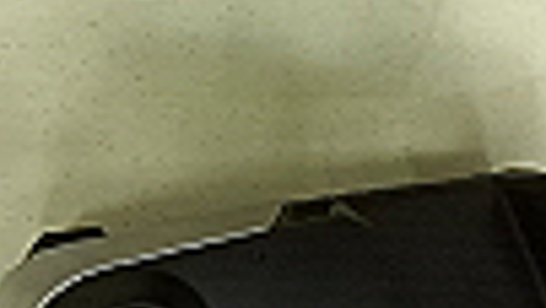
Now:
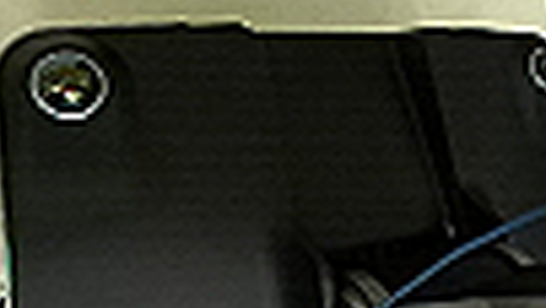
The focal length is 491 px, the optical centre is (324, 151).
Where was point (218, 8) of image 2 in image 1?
[266, 130]
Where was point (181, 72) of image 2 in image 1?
[276, 301]
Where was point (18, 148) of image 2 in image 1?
out of view
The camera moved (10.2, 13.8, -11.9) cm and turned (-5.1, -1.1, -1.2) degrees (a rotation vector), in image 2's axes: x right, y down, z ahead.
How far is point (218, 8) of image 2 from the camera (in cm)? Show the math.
In image 1: (266, 130)
Lens distortion: small
Without the rotation = (266, 130) rotated by (5.1, 1.1, 1.2) degrees = (276, 85)
Parallax in y = 85 − 8 = 77 px
Pixels from centre = 85 − 151 = -66 px
Depth = (focal length × move down − pixels from centre × move ahead) ÷ parallax = (491 × 13.8 − (-66) × (-11.9)) ÷ 77 = (6775.8 − 785.4) ÷ 77 = 5990.4 ÷ 77 = 77.8 cm
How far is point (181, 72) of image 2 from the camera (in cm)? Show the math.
In image 1: (276, 301)
Lens distortion: small
Without the rotation = (276, 301) rotated by (5.1, 1.1, 1.2) degrees = (284, 253)
Parallax in y = 253 − 72 = 181 px
Pixels from centre = 253 − 151 = 102 px
Depth = (focal length × move down − pixels from centre × move ahead) ÷ parallax = (491 × 13.8 − 102 × (-11.9)) ÷ 181 = (6775.8 − (-1213.8)) ÷ 181 = 7989.6 ÷ 181 = 44.1 cm
